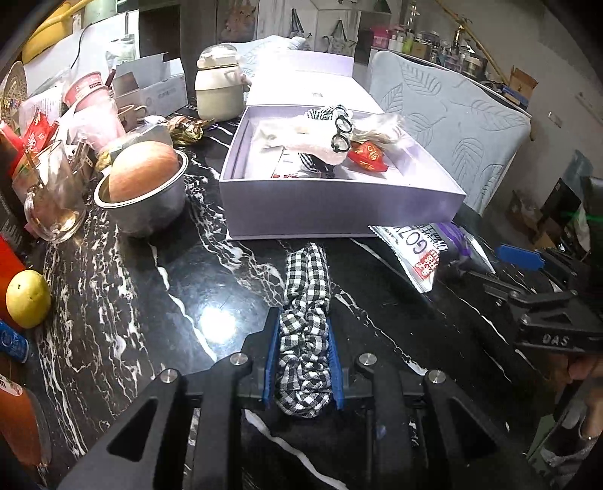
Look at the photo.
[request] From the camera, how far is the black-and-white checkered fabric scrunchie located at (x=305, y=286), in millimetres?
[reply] 118 mm
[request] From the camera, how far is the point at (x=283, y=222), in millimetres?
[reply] 185 mm
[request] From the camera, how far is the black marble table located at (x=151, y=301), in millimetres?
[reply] 149 mm
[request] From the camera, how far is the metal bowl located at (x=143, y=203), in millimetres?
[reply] 148 mm
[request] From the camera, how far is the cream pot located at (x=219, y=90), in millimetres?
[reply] 325 mm
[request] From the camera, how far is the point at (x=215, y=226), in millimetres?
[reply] 203 mm
